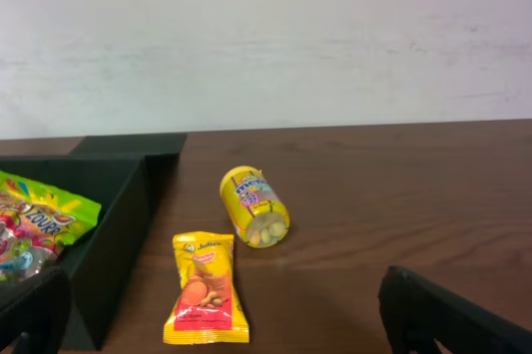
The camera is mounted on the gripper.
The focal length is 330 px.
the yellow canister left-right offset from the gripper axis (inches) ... right 1.4
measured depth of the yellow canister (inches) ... 12.3
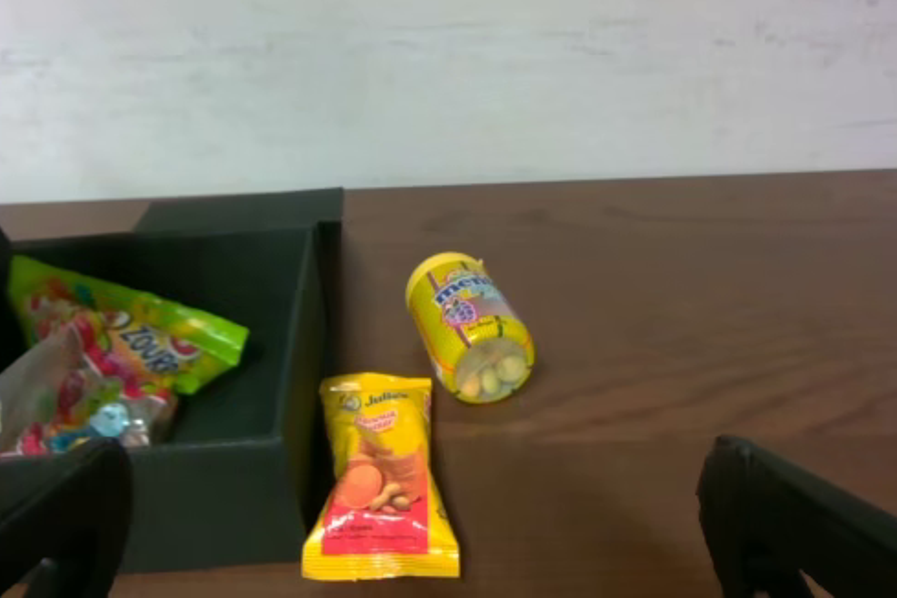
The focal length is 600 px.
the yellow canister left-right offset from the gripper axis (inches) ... right 1.4
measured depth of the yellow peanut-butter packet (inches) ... 9.8
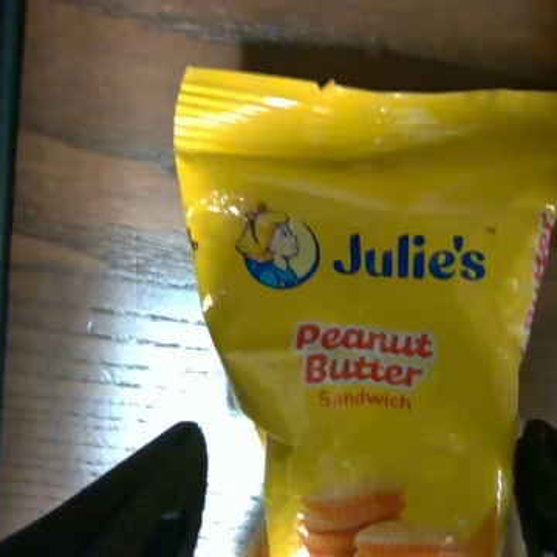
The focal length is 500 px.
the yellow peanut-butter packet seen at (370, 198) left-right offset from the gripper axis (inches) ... right 0.1
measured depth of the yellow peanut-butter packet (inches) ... 3.1
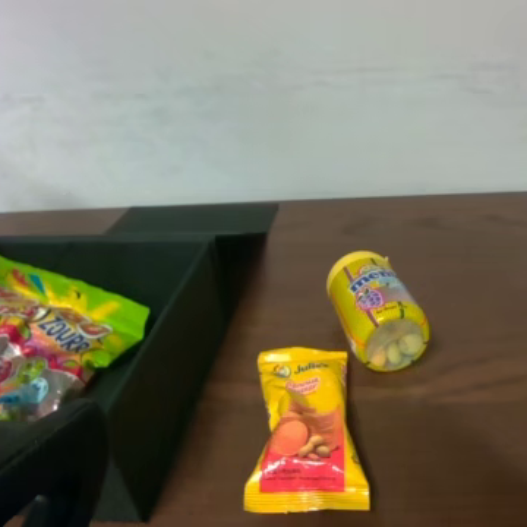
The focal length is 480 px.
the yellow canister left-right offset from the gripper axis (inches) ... right 1.4
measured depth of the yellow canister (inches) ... 12.3
